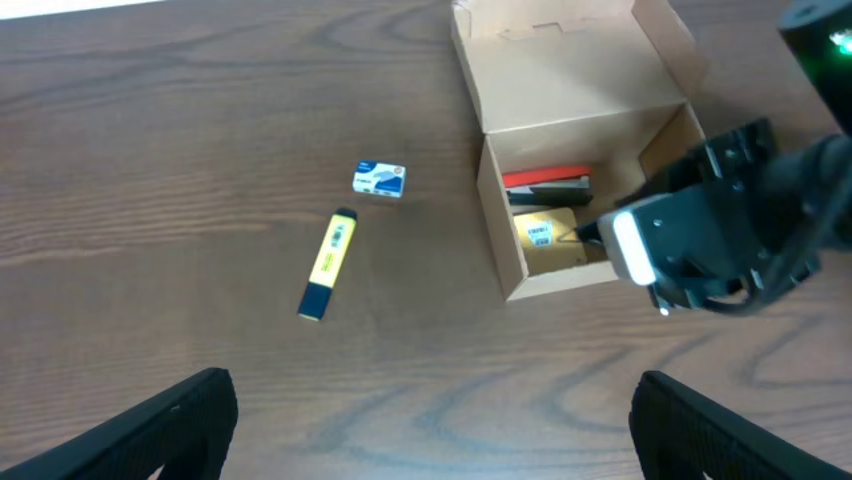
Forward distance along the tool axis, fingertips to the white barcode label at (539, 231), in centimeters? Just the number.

32.8

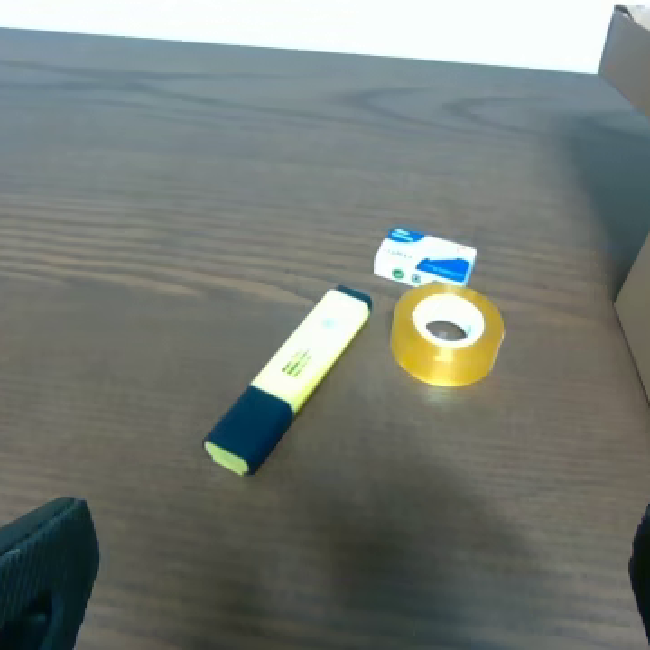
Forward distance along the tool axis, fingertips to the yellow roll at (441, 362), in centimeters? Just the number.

17.4

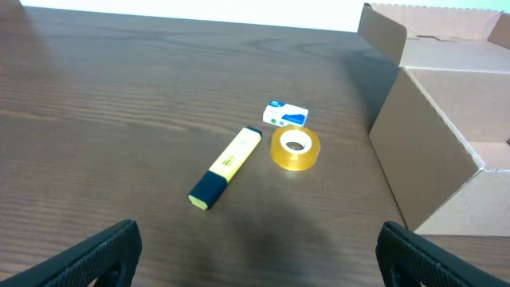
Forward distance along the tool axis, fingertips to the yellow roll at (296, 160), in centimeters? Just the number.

17.4

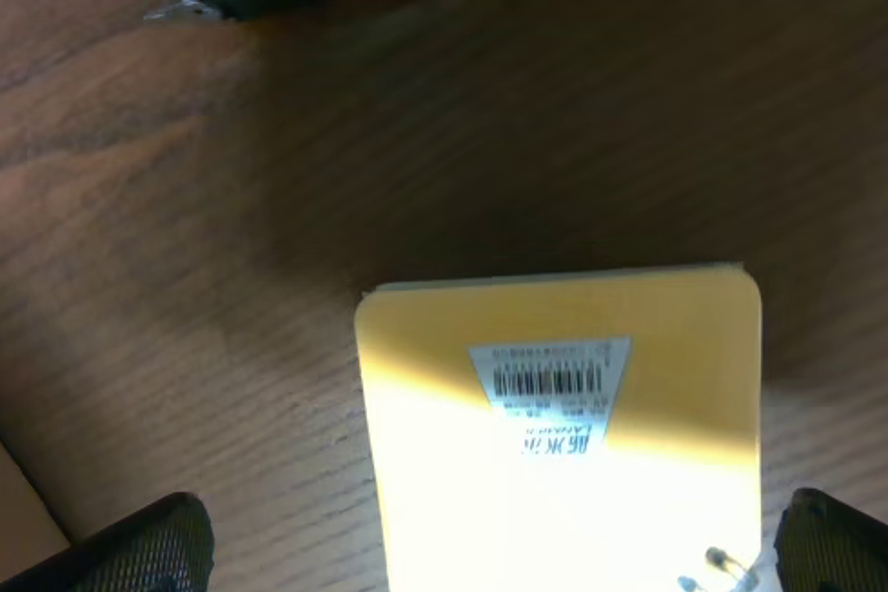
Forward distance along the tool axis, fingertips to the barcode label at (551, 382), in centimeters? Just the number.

3.0

